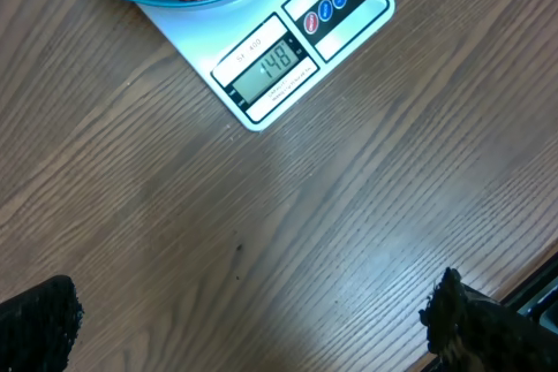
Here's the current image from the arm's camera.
the white scale at pixel (266, 39) above/below tool axis (wrist cam) (centimeters; count up as positive) = 3.3
the white scale at pixel (266, 39) left/right from fingers (centimeters; count left as positive) = -0.4
the white scale at pixel (266, 39) camera range (centimeters) = 28.4
